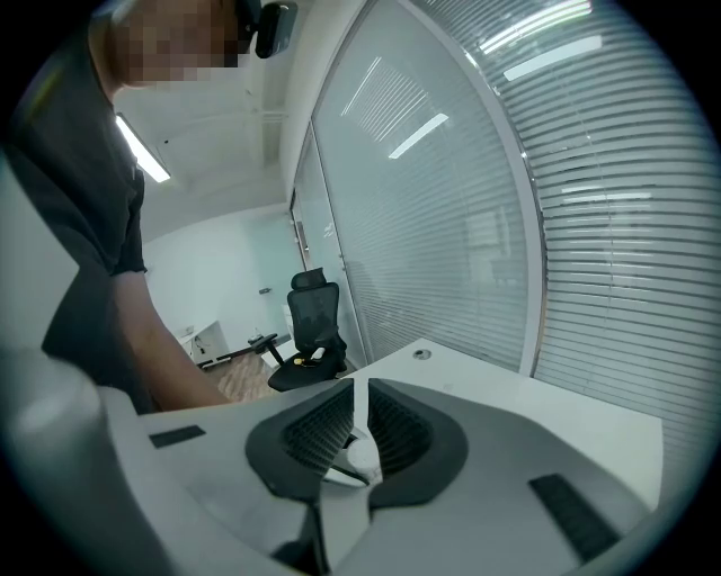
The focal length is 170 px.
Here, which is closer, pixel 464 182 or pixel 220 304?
pixel 464 182

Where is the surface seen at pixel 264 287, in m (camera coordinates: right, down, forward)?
(-1.622, -0.048, 2.631)

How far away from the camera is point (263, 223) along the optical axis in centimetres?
259.1

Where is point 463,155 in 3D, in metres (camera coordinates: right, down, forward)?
(0.260, -0.342, 0.327)

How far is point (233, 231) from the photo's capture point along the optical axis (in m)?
2.379

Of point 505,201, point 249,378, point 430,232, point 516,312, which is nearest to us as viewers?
point 505,201

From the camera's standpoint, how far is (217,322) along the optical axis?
2.293 m

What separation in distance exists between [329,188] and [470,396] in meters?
1.306

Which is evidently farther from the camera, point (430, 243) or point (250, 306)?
point (250, 306)

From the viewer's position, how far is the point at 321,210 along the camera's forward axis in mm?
1300

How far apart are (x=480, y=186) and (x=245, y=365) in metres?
3.054

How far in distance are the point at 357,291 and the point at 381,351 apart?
42.1cm

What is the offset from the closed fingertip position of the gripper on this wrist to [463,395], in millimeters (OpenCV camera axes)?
(255, 202, 231)

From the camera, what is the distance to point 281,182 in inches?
106.00

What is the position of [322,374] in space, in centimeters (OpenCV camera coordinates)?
(-25.6, 56.2, 106.0)

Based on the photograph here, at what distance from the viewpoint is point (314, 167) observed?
119.1 cm

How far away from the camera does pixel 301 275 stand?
4.683 ft

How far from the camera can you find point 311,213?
1.572m

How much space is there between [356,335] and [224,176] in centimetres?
351.6

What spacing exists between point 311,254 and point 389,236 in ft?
4.931

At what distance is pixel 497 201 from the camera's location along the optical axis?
0.997 ft

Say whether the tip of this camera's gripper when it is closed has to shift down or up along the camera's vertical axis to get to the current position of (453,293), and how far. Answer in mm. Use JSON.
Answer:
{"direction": "up", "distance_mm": 44}

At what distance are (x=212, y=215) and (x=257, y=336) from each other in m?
2.211

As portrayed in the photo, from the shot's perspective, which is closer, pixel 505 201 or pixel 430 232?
pixel 505 201

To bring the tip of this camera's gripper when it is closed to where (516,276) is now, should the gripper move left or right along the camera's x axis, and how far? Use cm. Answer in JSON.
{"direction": "right", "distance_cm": 36.9}

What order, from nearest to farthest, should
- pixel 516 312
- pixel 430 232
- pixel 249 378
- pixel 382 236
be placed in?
pixel 516 312
pixel 430 232
pixel 382 236
pixel 249 378

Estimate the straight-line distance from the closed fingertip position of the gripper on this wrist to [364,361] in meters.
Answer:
1.372
